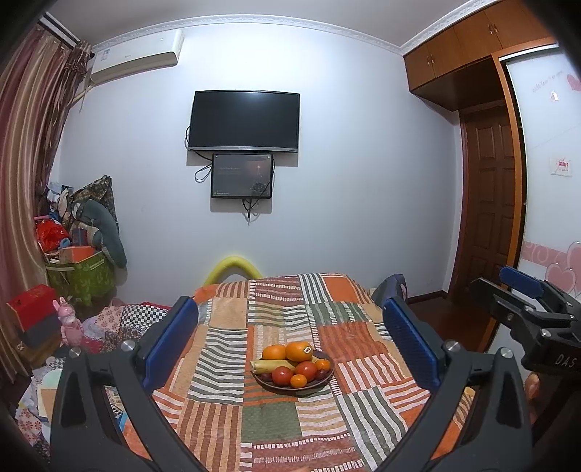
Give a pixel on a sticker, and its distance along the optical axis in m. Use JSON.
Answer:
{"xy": [308, 350], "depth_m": 0.459}

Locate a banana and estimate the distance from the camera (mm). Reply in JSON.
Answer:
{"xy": [271, 366], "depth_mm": 447}

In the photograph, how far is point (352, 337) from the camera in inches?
23.95

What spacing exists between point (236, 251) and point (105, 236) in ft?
3.227

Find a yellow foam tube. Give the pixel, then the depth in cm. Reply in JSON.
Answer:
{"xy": [232, 267], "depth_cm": 150.3}

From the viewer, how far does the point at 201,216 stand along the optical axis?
4.672 ft

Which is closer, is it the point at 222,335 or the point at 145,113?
the point at 222,335

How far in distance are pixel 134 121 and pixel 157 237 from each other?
2.944 ft

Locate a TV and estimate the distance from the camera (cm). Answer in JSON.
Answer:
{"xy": [245, 122], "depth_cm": 129.6}

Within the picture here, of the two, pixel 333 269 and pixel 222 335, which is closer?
pixel 222 335

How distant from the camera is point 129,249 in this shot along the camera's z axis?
1.344 meters

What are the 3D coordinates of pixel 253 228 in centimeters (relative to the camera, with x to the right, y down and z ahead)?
(-25.9, -4.2, 150.9)

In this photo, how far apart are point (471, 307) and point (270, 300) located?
82.02 inches

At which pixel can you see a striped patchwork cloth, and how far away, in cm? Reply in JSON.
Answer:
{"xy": [269, 418], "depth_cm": 32.4}

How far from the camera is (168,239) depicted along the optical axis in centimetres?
140.1

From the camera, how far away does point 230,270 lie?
1504 mm

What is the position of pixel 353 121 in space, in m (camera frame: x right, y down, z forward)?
(0.478, -0.861, 1.503)

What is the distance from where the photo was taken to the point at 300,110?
55.80 inches

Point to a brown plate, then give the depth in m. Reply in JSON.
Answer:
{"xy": [295, 387], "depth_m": 0.385}

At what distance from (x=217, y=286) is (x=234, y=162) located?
84.6 centimetres

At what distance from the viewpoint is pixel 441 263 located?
1.944 m

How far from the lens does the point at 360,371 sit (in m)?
0.448

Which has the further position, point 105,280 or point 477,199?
point 477,199
